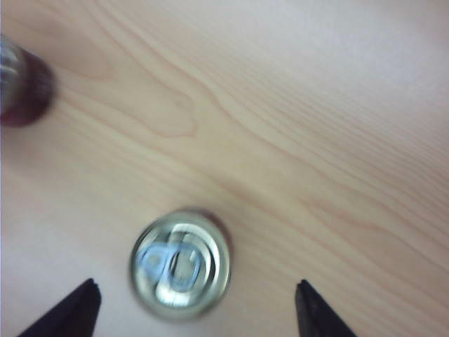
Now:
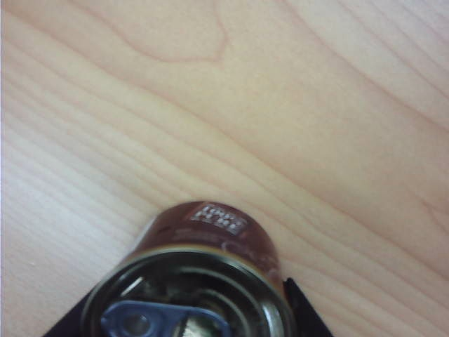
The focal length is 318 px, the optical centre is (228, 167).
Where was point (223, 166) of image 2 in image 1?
[197, 187]
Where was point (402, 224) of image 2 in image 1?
[293, 214]
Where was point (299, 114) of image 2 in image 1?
[233, 159]
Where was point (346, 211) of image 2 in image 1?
[263, 208]
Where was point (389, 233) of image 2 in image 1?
[287, 219]
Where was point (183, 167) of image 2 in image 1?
[177, 188]
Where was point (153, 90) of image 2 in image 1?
[161, 150]
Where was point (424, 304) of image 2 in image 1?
[315, 262]
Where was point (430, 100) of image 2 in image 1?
[296, 149]
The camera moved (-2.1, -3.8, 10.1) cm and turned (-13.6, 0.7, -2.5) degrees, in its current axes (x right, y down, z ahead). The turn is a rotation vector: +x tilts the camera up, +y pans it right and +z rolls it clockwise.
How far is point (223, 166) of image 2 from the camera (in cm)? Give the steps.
In image 1: (197, 187)
Lens distortion: small
Corrected for the turn = (197, 187) rotated by (13.6, -0.7, 2.5) degrees = (193, 109)
Parallax in y = 109 − 166 = -57 px
Pixels from centre = 109 − 167 = -58 px
Depth = (focal length × move down − pixels from centre × move ahead) / parallax = (318 × (-3.8) − (-58) × 10.1) / (-57) = (-1208.4 − (-585.8)) / (-57) = -622.6 / (-57) = 10.9 cm
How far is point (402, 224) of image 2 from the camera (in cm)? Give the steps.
In image 1: (293, 214)
Lens distortion: small
Corrected for the turn = (293, 214) rotated by (13.6, -0.7, 2.5) degrees = (288, 141)
Parallax in x = 288 − 402 = -114 px
Pixels from centre = 288 − 228 = 60 px
Depth = (focal length × move right − pixels from centre × move ahead) / parallax = (318 × (-2.1) − 60 × 10.1) / (-114) = (-667.8 − 606) / (-114) = -1273.8 / (-114) = 11.2 cm
